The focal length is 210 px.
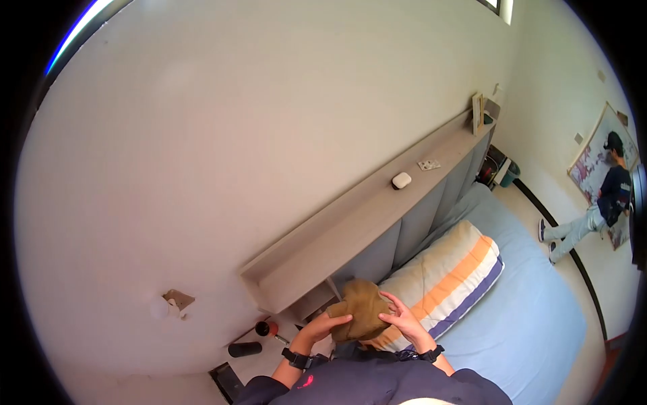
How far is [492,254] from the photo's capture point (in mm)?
758

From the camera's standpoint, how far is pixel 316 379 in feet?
0.767

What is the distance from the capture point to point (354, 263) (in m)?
0.598

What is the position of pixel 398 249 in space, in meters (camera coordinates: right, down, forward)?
(0.274, 0.129, 0.790)

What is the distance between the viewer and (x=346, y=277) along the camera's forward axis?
606 mm

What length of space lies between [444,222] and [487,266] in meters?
0.353

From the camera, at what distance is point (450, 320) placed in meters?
0.717

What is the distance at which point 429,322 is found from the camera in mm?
715

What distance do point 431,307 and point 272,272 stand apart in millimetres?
645

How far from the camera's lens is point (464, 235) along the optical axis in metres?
0.841

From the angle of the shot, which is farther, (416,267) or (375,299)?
(416,267)

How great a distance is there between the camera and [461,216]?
1046mm

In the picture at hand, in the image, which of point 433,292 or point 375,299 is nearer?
point 375,299

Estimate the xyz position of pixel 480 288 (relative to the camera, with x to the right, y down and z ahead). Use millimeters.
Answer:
(699, 333, 736)

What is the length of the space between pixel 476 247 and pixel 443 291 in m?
0.265

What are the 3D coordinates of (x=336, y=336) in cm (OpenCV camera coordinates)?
(1.6, 29.6, 45.6)

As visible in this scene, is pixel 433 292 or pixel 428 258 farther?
pixel 428 258

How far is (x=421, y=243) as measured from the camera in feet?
3.180

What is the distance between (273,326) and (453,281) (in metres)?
0.842

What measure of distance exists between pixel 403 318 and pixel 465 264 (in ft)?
1.808

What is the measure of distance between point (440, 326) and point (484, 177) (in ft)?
3.704
